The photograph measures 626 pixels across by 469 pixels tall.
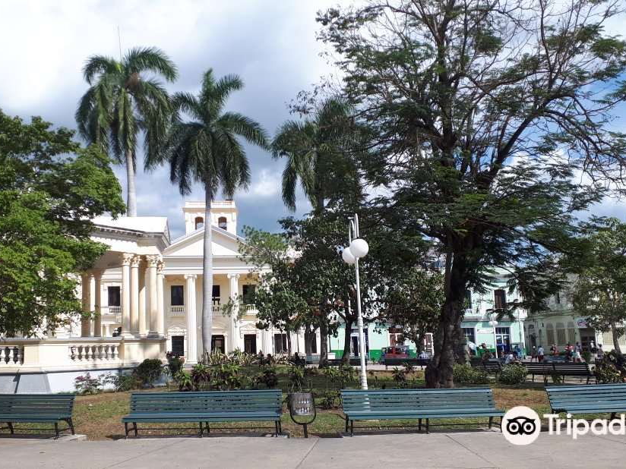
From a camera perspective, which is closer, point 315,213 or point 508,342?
point 315,213

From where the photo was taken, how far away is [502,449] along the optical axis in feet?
26.2

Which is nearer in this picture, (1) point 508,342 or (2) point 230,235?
(2) point 230,235

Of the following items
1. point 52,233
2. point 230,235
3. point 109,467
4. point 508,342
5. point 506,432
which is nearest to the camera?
point 109,467

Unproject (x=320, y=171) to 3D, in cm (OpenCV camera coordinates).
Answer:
(19, -173, 1751)

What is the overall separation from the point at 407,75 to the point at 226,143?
14816 mm

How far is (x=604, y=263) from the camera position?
1611cm

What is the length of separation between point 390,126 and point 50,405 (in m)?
9.82

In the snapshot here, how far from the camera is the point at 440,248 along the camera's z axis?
60.9ft

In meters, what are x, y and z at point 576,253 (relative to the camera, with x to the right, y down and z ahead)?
(6.20, 0.46, 15.21)

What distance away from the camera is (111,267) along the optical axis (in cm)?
2454

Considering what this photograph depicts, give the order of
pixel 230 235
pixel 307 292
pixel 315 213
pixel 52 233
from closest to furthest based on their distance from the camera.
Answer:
1. pixel 52 233
2. pixel 315 213
3. pixel 307 292
4. pixel 230 235

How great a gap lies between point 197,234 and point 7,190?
38.3 meters

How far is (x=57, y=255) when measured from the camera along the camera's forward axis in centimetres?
1083

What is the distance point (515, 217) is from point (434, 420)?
508cm

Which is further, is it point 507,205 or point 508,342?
point 508,342

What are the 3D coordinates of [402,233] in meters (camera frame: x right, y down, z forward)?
(2.15, -0.03, 15.41)

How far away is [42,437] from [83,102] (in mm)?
25380

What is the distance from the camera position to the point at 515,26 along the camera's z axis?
1526 cm

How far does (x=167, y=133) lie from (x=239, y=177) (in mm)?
4786

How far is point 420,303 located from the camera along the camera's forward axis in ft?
83.6

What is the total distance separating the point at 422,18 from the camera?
50.7 ft

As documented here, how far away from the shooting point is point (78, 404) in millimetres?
15471
